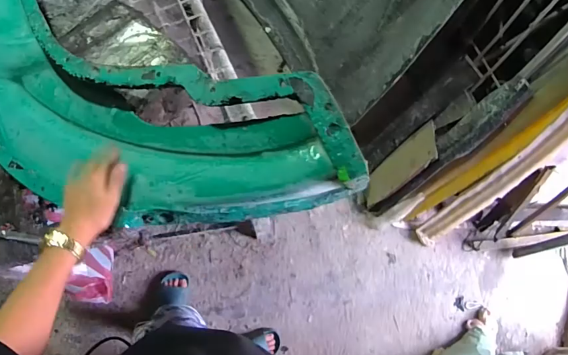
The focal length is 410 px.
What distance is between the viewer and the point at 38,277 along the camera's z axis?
411mm

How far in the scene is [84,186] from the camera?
1.704 ft

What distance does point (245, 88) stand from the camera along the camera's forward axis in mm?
507

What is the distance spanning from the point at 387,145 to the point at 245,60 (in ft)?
2.513

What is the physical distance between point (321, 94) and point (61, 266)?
38.7cm

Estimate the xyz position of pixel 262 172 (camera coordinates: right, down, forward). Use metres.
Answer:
(-0.028, -0.007, 0.522)

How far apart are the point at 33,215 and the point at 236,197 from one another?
0.406 metres

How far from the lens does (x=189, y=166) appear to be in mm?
556

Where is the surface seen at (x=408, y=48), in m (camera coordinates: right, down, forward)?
(0.423, -0.397, 1.231)

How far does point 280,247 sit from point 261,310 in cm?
24.6

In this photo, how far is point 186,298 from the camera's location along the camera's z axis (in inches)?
55.16

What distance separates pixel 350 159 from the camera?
47.3 cm

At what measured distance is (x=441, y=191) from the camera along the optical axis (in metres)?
1.427

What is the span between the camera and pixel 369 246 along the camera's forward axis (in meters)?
1.576

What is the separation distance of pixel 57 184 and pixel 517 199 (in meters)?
1.549

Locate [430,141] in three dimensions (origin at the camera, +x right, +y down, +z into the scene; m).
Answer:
(0.520, -0.110, 1.358)

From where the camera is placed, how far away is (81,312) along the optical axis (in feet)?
4.396
